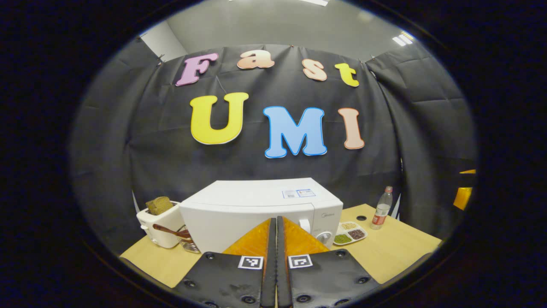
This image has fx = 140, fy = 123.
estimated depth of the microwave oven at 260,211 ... 28.3 cm
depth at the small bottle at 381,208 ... 40.0 cm
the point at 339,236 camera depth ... 42.7 cm
